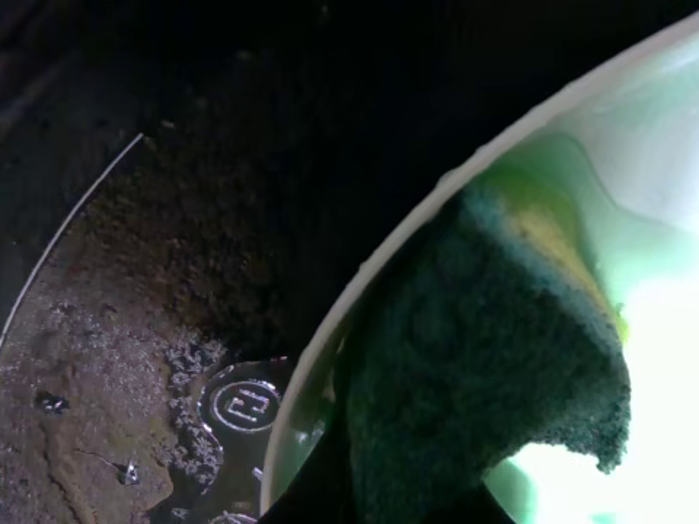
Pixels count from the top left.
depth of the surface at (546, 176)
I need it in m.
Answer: Approx. 0.072 m.
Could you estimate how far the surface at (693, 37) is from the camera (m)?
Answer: Approx. 0.059 m.
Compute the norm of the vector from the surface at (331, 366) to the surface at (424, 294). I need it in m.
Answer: Approx. 0.023 m.
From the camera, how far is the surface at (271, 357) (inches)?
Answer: Approx. 3.4 in.
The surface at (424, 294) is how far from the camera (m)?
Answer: Approx. 0.071 m.
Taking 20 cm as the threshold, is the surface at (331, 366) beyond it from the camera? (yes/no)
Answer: No.
